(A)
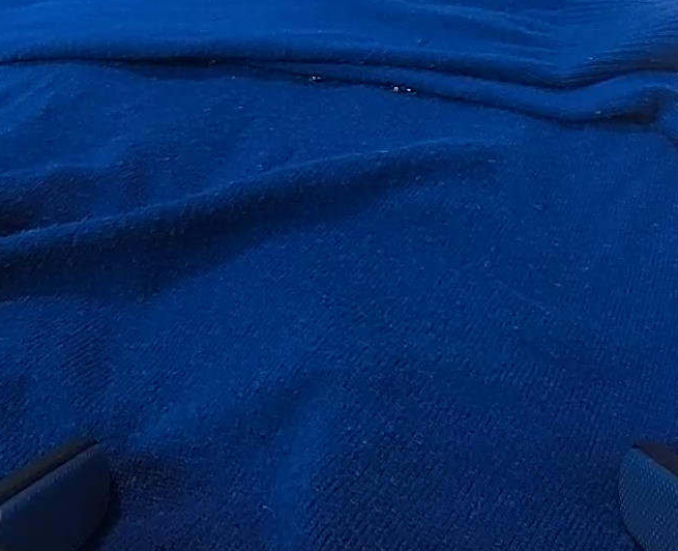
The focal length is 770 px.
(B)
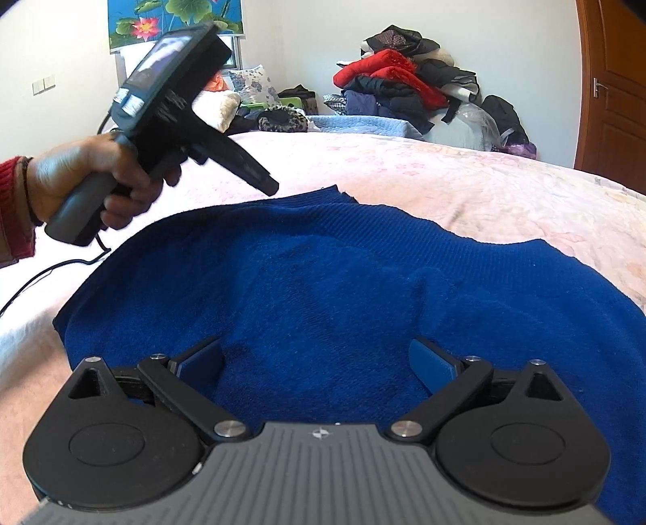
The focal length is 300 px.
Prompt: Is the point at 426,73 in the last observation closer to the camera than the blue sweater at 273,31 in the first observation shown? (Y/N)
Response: N

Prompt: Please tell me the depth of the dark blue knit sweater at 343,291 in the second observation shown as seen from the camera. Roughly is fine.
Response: 181 millimeters

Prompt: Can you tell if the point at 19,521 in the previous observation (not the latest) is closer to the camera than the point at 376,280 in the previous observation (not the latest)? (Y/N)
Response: Y

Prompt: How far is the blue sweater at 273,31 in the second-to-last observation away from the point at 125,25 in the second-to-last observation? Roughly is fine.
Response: 65 millimeters

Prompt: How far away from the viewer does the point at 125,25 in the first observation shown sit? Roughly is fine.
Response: 295 millimeters

